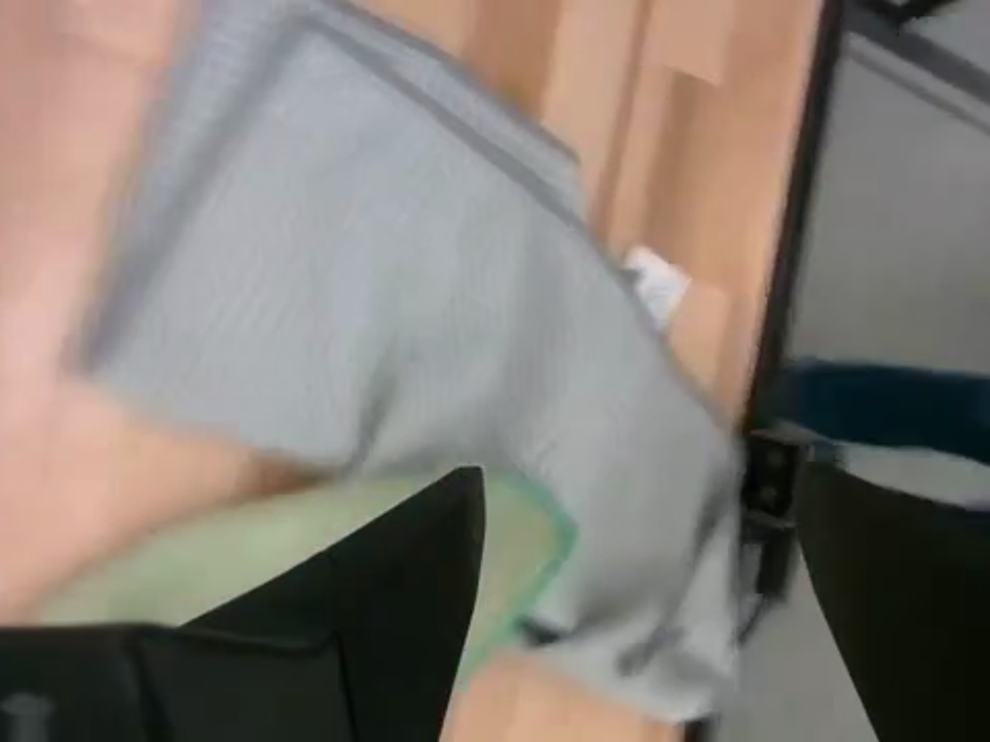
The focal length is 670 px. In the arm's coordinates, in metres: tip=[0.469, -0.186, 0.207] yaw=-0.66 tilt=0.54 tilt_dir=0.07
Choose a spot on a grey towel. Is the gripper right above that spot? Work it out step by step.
Grey towel: at (405, 328)
Going straight down, the gripper lands at: (414, 422)
Error right in the image: about -0.005 m
Error up in the image: about 0.041 m
Image right, in the arm's axes = (cos(yaw), sin(yaw)) = (cos(-0.66), sin(-0.66)) = (0.790, -0.613)
Image up, in the arm's axes = (-sin(yaw), cos(yaw)) = (0.613, 0.790)
Move = error right * image right + error up * image up = -0.005 * (0.790, -0.613) + 0.041 * (0.613, 0.790) = (0.021, 0.035) m
New position = tip + move = (0.469, -0.186) + (0.021, 0.035) = (0.490, -0.151) m
Distance to move = sqrt(0.021^2 + 0.035^2) = 0.041 m
Lined up (within 0.02 m)? 0.041 >= 0.02, so no
